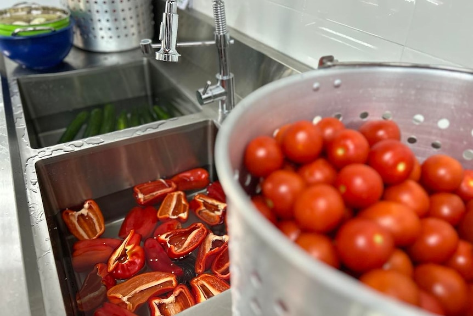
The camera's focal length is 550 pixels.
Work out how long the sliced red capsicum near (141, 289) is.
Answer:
That's around 11.4 cm.
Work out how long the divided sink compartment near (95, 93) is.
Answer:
That's around 39.2 cm.
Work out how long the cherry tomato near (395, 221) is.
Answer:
That's around 6.0 cm.
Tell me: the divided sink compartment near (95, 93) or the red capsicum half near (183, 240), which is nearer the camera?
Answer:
The red capsicum half is closer to the camera.
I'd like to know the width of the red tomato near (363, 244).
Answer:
I'd say 6.0 cm.
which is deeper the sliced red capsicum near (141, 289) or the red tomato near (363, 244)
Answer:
The sliced red capsicum, I'd say.
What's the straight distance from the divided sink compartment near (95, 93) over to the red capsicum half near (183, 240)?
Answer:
Best guess: 60.4 cm.
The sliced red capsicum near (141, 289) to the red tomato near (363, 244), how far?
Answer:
I'd say 44.8 cm.
